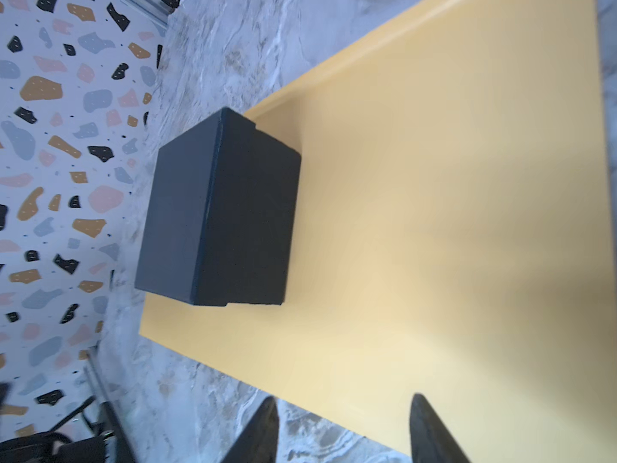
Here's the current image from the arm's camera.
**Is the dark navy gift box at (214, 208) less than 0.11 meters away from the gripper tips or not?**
nope

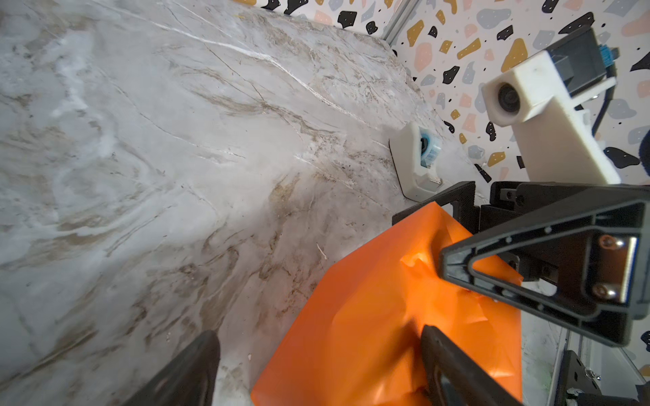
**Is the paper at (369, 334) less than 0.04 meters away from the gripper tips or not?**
yep

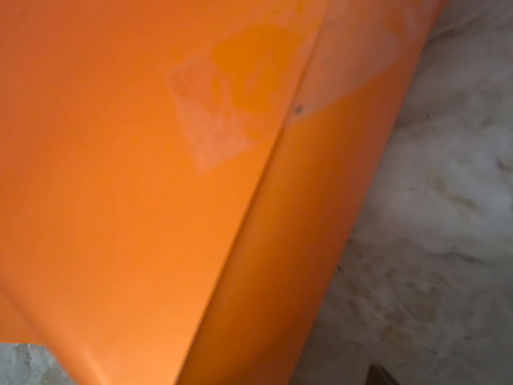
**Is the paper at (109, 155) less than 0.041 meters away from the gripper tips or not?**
nope

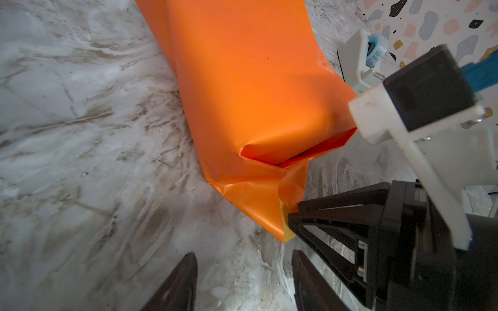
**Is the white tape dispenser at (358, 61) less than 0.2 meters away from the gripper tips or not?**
nope

